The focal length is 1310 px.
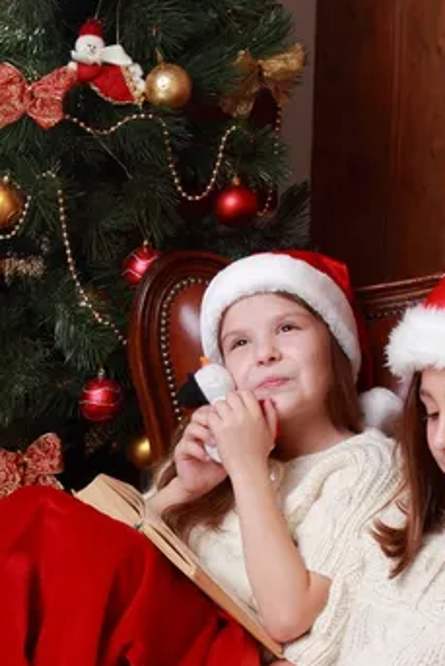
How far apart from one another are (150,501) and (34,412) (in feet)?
2.01

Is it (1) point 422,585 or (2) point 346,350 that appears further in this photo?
(2) point 346,350

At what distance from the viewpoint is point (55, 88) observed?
7.39 ft

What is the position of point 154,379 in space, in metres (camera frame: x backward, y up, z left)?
(-2.10, -0.07, 0.11)

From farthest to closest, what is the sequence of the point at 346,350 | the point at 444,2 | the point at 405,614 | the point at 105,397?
the point at 444,2 → the point at 105,397 → the point at 346,350 → the point at 405,614

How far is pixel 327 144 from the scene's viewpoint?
3.32 meters

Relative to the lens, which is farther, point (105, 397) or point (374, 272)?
point (374, 272)

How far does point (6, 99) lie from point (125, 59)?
0.71ft

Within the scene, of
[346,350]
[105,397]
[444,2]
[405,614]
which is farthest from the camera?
[444,2]

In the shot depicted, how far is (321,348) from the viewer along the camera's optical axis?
1888mm

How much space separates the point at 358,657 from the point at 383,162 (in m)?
1.69

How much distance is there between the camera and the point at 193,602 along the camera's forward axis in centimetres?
178

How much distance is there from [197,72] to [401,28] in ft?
2.70

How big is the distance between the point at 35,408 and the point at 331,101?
4.11 feet

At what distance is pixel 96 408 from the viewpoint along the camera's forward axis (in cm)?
239

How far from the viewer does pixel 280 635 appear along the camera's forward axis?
5.56 ft

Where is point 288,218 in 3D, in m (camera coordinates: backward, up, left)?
(-2.63, 0.23, -0.13)

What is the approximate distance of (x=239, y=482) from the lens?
176cm

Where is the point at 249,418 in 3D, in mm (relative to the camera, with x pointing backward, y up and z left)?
(-1800, -117, -37)

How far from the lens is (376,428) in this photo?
1920 millimetres

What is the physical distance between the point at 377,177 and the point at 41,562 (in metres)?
1.66

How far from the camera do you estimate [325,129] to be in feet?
10.9

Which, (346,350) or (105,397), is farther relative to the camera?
(105,397)
